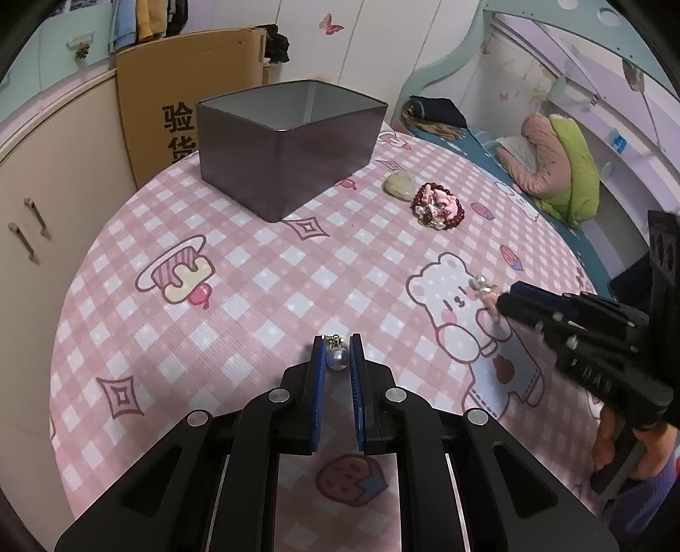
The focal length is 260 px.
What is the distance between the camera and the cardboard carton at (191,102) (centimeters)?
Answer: About 54.9 centimetres
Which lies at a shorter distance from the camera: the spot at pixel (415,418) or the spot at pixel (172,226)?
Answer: The spot at pixel (415,418)
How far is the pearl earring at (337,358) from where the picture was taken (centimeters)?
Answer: About 12.4 centimetres
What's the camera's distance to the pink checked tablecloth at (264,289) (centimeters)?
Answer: About 14.4 centimetres
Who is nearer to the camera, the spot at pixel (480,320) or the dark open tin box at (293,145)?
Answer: The dark open tin box at (293,145)
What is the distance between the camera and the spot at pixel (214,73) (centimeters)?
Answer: About 49.3 centimetres
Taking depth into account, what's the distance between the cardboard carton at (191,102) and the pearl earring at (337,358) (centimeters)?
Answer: About 82.7 centimetres
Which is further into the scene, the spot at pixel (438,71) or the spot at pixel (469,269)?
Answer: The spot at pixel (438,71)
